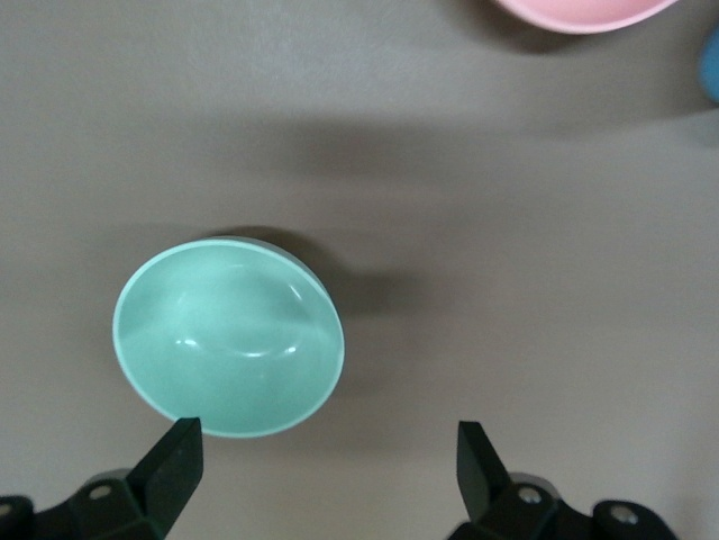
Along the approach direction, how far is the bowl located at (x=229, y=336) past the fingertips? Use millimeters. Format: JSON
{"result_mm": 139}

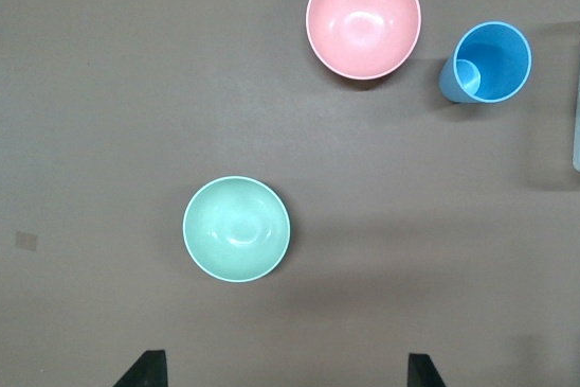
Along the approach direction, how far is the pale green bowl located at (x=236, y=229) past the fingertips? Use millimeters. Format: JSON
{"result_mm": 400}

